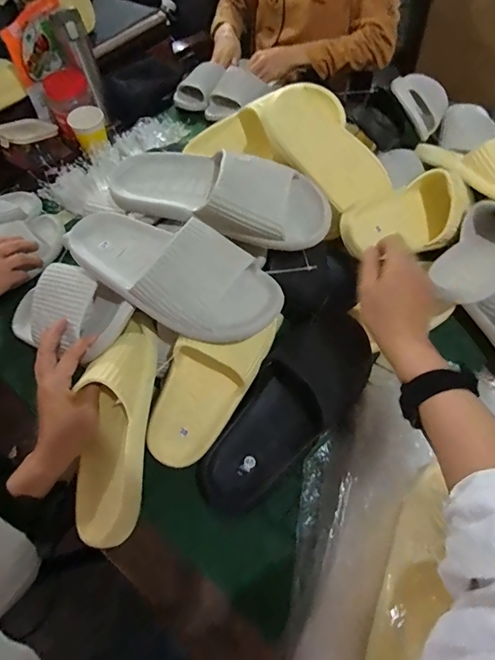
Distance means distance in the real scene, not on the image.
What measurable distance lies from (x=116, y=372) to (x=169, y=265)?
0.125 m

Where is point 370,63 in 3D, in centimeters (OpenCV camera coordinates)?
(27.8, -60.3, 92.2)

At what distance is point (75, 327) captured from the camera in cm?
47.4

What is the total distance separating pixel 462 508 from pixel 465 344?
0.334 metres

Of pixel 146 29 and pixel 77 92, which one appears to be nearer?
pixel 77 92

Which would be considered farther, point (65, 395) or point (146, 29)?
point (146, 29)

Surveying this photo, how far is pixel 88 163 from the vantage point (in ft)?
2.631

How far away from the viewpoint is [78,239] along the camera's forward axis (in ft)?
1.597

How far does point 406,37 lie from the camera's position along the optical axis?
1892 millimetres

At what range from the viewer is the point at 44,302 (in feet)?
1.620

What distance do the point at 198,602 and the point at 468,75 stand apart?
2283mm

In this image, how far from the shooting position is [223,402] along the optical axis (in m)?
0.491

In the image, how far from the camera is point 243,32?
1.116 meters

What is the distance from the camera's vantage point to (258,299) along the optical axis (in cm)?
43.5

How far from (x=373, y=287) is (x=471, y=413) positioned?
146 mm

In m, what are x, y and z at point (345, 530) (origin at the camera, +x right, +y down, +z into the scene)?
(0.103, 0.211, 0.428)

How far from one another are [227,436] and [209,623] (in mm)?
189

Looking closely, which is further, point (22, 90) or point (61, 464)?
point (22, 90)

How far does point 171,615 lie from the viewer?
42.3 cm

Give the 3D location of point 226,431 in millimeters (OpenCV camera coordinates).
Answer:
(-26, 122, 492)

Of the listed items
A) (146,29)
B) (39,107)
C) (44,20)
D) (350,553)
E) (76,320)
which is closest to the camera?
(350,553)

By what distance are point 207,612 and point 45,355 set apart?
1.060ft

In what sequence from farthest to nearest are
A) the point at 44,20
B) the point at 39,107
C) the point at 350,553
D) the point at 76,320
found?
1. the point at 39,107
2. the point at 44,20
3. the point at 76,320
4. the point at 350,553
